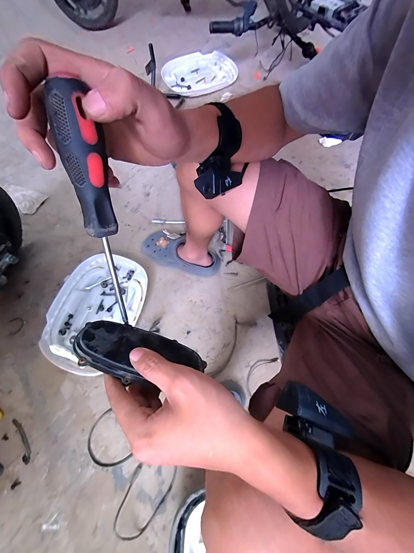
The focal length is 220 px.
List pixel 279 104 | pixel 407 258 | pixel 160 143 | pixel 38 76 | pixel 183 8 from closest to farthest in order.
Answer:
pixel 38 76 → pixel 160 143 → pixel 407 258 → pixel 279 104 → pixel 183 8

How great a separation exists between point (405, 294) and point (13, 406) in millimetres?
936

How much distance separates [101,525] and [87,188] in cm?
77.4

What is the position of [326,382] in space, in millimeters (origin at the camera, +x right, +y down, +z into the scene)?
(167, 148, 309)

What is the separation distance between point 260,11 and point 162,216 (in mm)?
974

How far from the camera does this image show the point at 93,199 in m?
0.17

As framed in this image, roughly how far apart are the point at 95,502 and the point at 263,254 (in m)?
0.72

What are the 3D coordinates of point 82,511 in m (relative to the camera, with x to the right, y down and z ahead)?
(-0.303, 0.572, 0.540)

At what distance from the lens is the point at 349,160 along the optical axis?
2.984 ft

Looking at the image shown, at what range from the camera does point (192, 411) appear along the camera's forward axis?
0.526ft

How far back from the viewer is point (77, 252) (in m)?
0.79

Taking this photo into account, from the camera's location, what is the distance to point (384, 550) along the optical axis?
6.27 inches

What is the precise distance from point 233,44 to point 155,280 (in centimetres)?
147.4

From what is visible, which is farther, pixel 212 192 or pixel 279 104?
pixel 279 104

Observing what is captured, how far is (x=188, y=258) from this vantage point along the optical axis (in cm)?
68.5

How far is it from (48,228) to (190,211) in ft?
2.20

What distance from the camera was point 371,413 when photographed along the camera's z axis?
25.0cm

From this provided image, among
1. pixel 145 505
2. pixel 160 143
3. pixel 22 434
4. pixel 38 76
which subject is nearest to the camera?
pixel 38 76

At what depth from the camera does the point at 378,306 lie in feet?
0.92

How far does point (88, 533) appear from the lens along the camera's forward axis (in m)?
0.53

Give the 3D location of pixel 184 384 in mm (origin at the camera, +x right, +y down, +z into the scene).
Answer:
(-17, 83, 169)

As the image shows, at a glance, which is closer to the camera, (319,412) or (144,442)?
(144,442)
